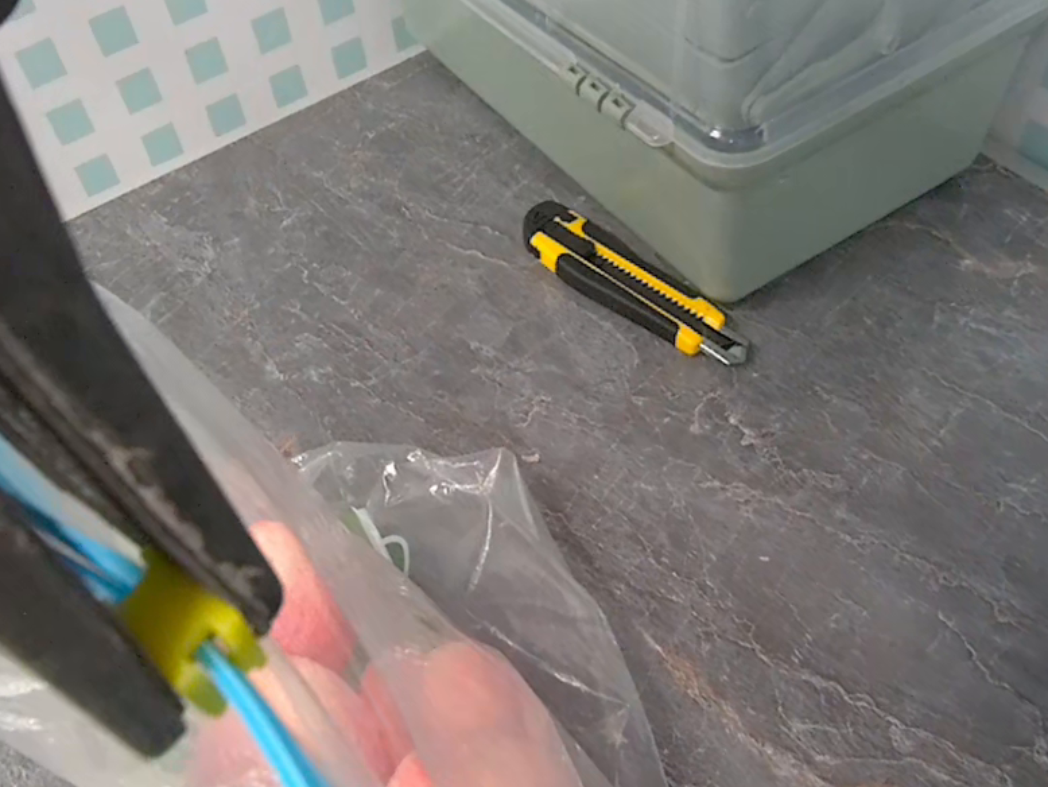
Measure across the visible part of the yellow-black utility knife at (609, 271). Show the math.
Actual size ~ 15.4 cm
Opposite edges: (526, 219), (746, 358)
Size in the image = sqrt((746 - 526)**2 + (358 - 219)**2) = 260 px
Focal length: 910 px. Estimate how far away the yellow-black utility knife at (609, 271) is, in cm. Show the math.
Distance = focal length * actual size / size in the image = 910 * 15.4 / 260 = 53.9 cm
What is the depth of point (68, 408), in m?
0.074
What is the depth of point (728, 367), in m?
0.487
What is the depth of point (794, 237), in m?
0.485
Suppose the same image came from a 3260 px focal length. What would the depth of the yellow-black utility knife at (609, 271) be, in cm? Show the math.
Distance = focal length * actual size / size in the image = 3260 * 15.4 / 260 = 193.1 cm
